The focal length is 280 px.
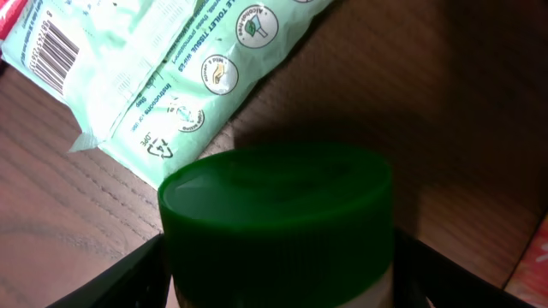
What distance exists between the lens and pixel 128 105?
0.095 metres

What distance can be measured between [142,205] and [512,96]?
0.159 m

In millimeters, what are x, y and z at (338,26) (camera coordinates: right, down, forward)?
(25, -46, 101)

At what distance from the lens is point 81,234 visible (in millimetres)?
137

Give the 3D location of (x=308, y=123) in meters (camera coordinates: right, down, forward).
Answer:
(0.015, -0.012, 0.112)

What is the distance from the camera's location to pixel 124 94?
9.4cm

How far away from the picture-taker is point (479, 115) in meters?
0.105

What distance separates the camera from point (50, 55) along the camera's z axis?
9.2 centimetres

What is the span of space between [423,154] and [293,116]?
0.054m

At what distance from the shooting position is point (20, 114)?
0.123 meters

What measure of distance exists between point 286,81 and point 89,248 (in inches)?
5.03

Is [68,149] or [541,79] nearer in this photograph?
[541,79]

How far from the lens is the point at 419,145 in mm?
110

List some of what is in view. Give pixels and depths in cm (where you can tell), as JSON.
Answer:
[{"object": "dark green cap", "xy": [276, 215]}, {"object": "tissue pack", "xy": [163, 78], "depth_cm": 9.3}]

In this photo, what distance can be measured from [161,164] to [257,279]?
61mm

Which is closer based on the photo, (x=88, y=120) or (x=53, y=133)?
(x=88, y=120)

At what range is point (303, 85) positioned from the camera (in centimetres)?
10.8
